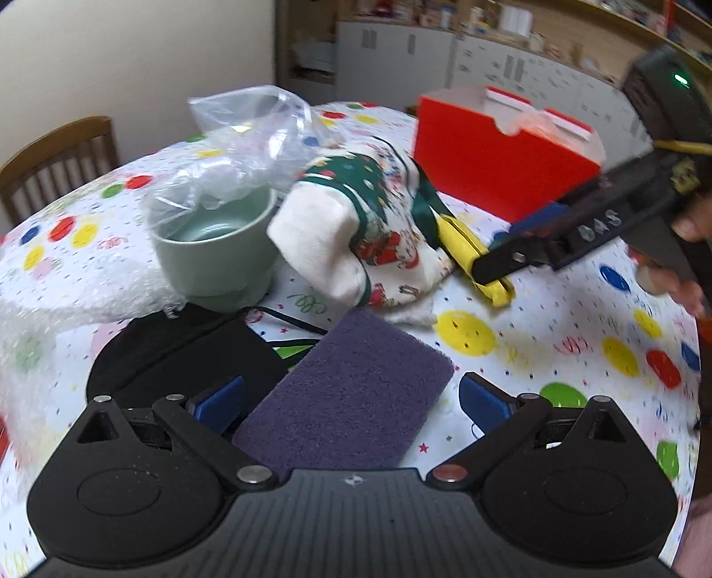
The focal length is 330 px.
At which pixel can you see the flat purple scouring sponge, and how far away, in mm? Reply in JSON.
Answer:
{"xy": [352, 391], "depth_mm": 154}

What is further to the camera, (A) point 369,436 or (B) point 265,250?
(B) point 265,250

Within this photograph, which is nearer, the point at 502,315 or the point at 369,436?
the point at 369,436

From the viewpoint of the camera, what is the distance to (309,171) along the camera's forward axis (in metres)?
0.176

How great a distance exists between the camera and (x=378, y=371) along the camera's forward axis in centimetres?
16.2

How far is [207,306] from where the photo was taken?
0.659 ft

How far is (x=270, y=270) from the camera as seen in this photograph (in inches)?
8.73

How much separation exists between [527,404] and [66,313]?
32.1 centimetres

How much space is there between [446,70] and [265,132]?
83.62 inches

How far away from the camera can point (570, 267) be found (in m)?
0.292

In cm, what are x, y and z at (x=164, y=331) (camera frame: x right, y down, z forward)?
(-11.3, 2.1, 17.7)

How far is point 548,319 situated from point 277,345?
0.695 ft

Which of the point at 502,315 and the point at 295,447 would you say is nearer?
the point at 295,447

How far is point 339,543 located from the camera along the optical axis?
1.59 inches

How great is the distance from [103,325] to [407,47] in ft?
7.786

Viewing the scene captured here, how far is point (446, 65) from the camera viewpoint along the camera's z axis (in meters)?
1.691

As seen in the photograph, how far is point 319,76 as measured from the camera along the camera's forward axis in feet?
7.988

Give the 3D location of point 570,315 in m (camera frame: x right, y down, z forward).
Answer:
(0.190, 0.017, 0.246)

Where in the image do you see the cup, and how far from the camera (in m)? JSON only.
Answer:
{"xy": [214, 254], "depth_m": 0.171}
